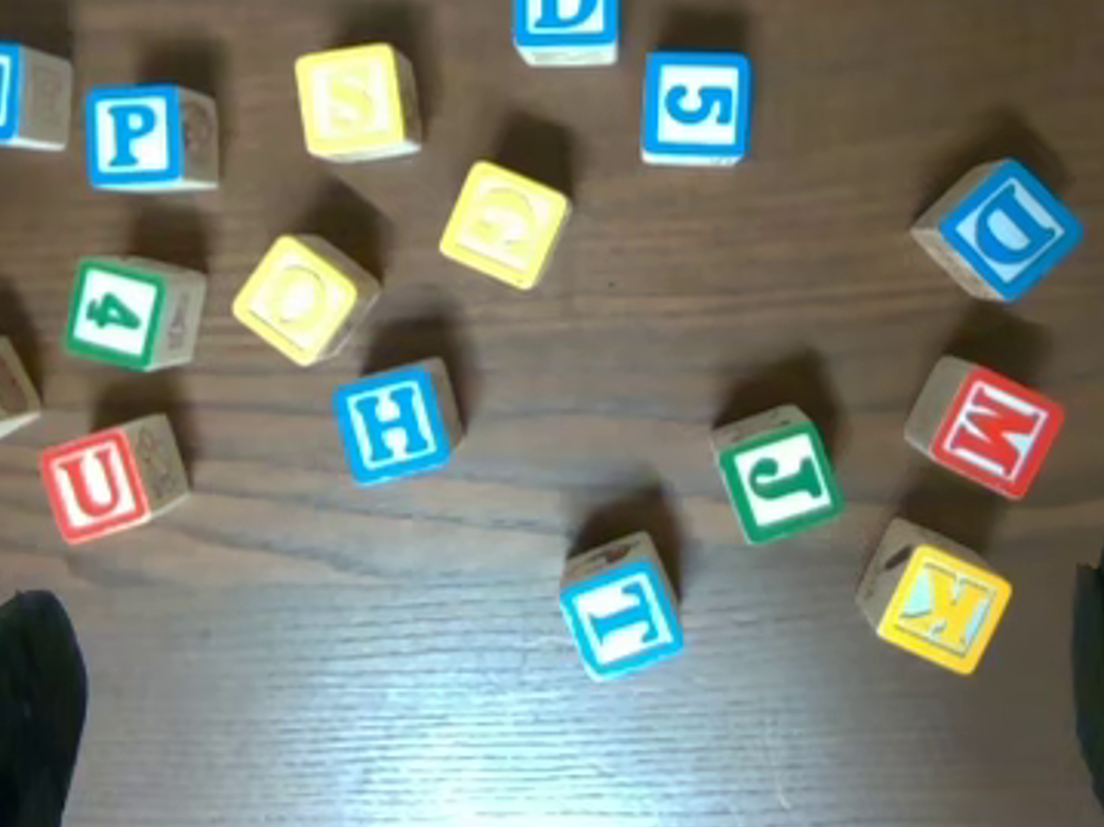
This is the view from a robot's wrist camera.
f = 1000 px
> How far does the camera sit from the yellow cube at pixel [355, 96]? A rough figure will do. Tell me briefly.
Along the camera's viewing axis, the yellow cube at pixel [355, 96] is 12 inches out.
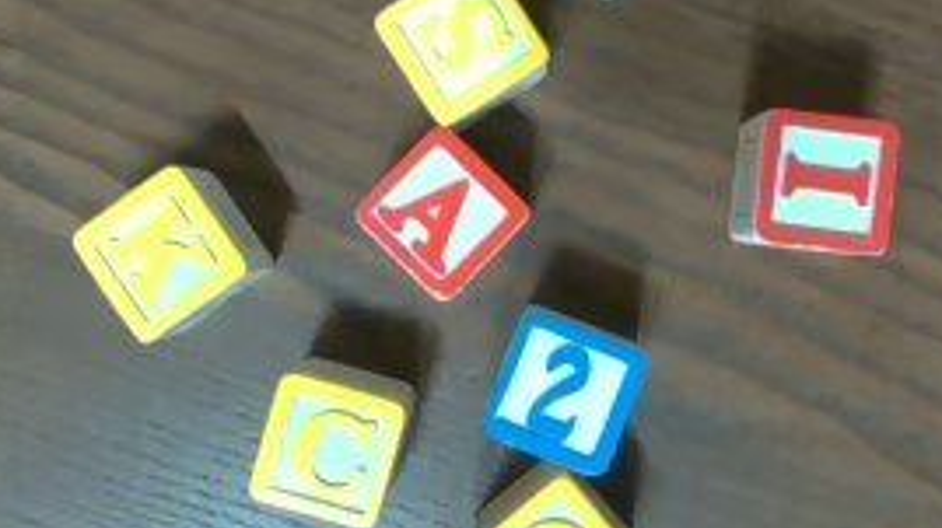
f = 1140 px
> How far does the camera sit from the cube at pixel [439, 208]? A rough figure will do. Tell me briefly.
Along the camera's viewing axis, the cube at pixel [439, 208] is 10 inches out.
